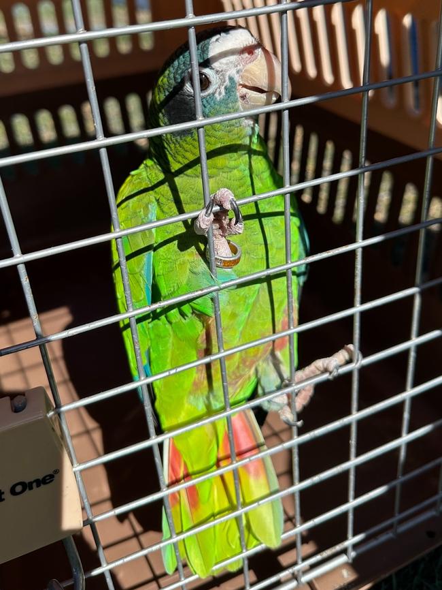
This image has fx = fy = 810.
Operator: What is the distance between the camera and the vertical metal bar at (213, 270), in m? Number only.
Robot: 0.373
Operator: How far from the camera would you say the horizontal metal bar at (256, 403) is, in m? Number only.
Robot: 0.401
